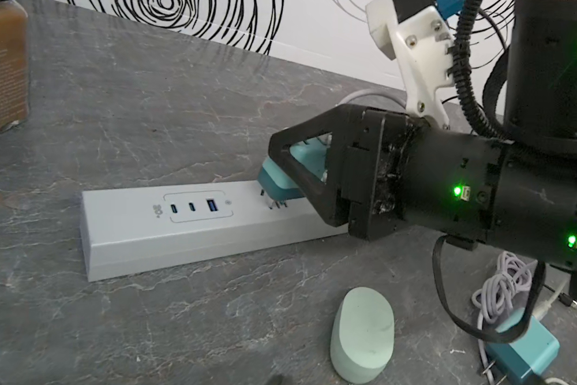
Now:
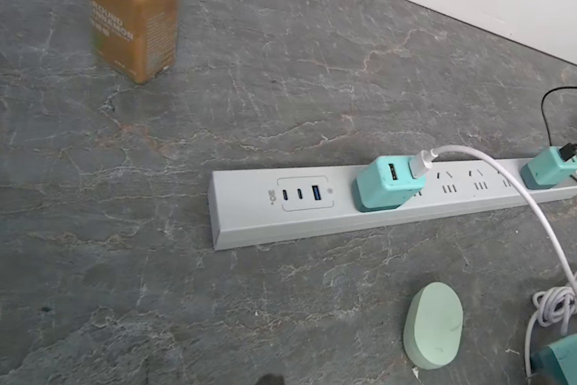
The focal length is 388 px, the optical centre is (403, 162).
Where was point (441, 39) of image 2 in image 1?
[337, 90]
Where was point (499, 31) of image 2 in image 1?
[393, 85]
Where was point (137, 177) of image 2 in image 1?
out of view
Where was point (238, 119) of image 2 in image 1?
[110, 165]
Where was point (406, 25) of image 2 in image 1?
[299, 80]
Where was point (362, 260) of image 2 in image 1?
[273, 285]
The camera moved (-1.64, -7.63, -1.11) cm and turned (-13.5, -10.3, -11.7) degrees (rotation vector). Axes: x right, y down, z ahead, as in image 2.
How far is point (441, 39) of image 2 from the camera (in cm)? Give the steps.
In image 1: (337, 90)
Lens distortion: small, but non-square pixels can throw off triangulation
Depth by eye ≈ 56.2 cm
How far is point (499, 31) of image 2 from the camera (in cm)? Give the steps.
In image 1: (393, 85)
Lens distortion: small, but non-square pixels can throw off triangulation
Depth by eye ≈ 70.4 cm
